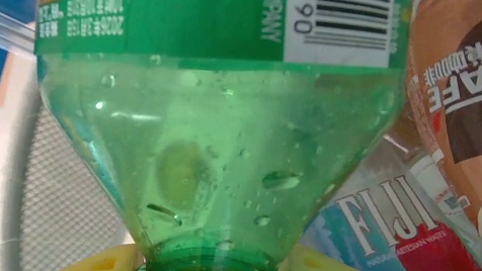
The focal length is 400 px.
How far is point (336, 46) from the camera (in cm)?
6.1
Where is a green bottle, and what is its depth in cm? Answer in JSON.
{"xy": [223, 23], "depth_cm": 5.7}
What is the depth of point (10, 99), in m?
0.665
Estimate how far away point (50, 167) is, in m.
0.199
